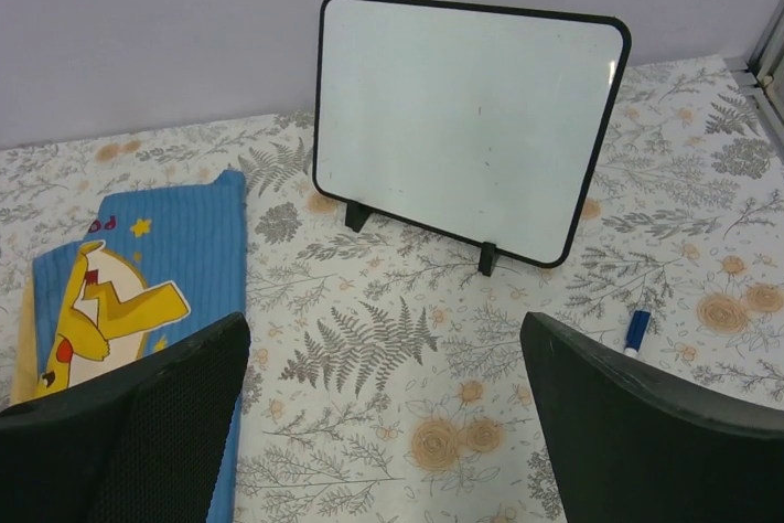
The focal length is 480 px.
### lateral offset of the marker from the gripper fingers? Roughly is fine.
Right: 23cm.

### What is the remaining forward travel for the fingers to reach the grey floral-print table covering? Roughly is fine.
7cm.

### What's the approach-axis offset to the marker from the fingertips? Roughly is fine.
16cm.

